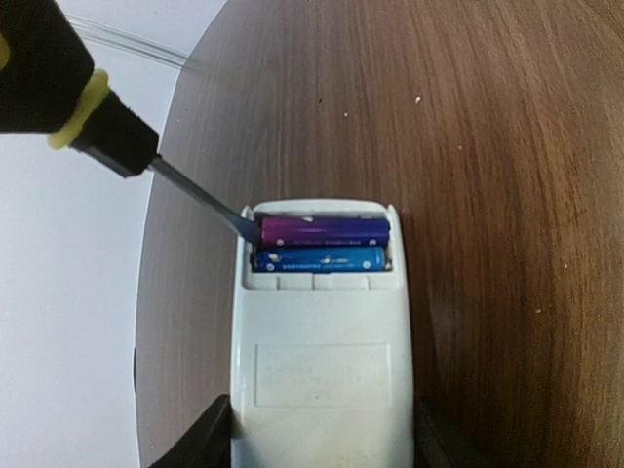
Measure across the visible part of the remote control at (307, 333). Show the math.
Real span ≈ 5.1 cm
Opposite edges: (232, 333), (409, 333)
Apparent span = 409 - 232 = 177 px
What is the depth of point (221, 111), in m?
0.30
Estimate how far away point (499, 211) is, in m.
0.09
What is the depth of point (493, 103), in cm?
9.2
